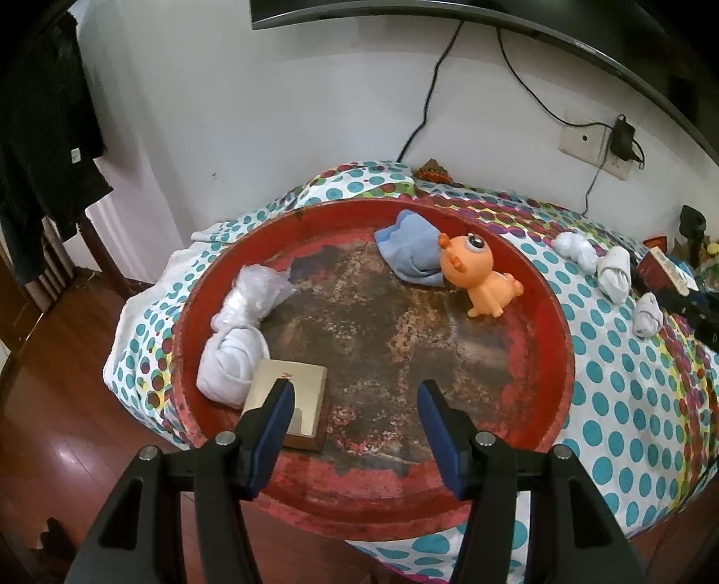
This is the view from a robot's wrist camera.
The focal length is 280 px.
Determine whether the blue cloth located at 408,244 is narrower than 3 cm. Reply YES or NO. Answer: NO
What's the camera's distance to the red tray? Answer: 22.7 cm
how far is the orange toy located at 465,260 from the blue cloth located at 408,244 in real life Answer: 7.1 cm
